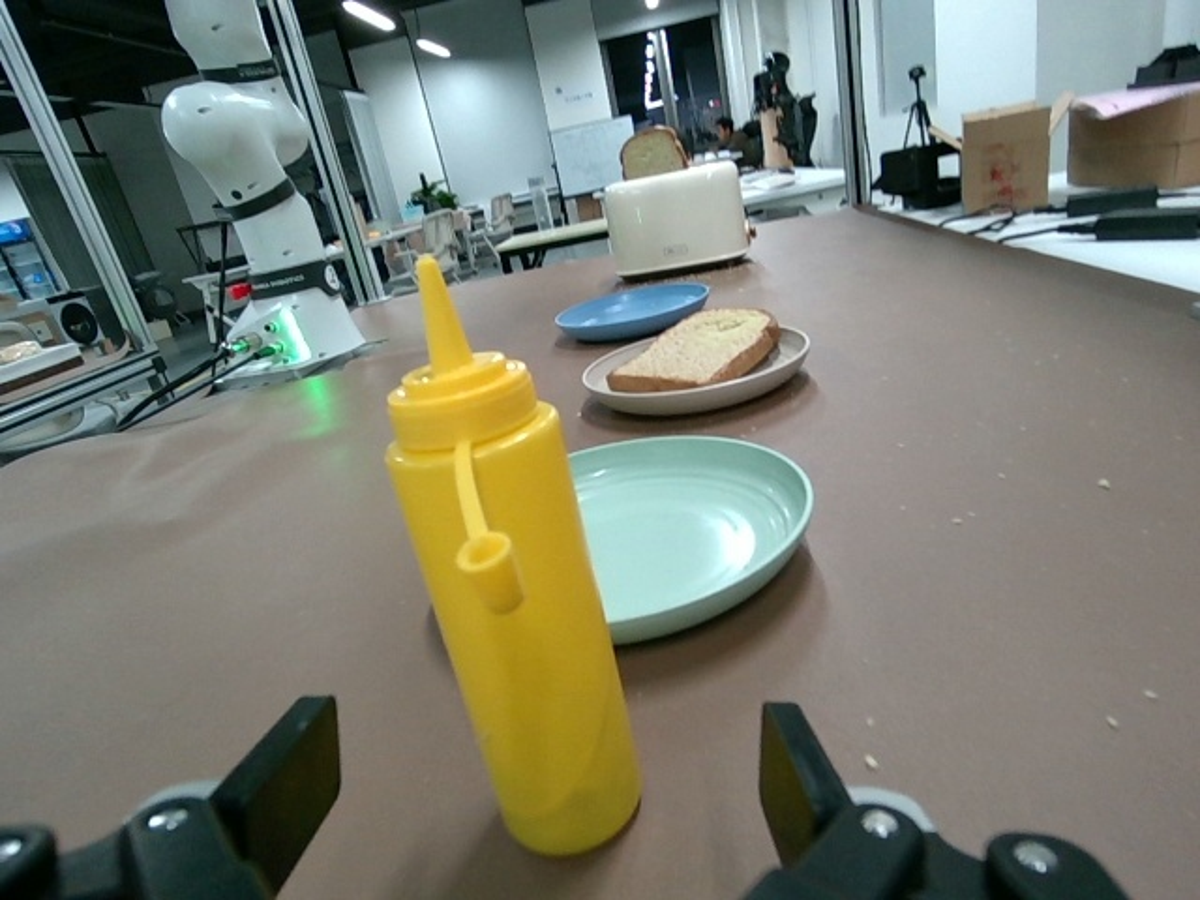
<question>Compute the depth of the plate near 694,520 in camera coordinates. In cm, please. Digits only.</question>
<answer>40.3</answer>
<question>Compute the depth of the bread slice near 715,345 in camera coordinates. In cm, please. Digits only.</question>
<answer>64.8</answer>
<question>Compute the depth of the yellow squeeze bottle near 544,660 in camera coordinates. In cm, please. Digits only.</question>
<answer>19.8</answer>
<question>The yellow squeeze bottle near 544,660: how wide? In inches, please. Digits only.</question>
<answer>1.8</answer>
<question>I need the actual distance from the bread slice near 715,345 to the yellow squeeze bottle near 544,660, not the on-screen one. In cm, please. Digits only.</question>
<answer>48.9</answer>
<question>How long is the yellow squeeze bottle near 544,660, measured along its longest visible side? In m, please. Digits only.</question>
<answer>0.176</answer>
